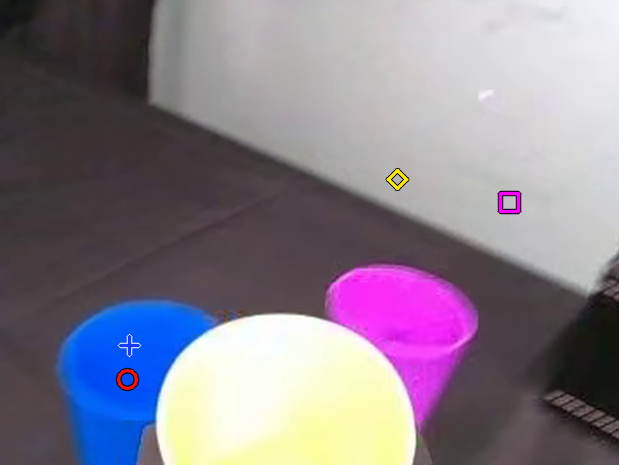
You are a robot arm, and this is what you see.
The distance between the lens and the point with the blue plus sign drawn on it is 11 inches.
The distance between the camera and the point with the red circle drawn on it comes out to 11 inches.
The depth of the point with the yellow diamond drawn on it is 35 inches.
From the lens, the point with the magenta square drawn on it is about 32 inches away.
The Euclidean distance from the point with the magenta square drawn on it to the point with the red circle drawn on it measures 24 inches.
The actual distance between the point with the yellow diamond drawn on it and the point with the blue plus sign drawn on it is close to 25 inches.
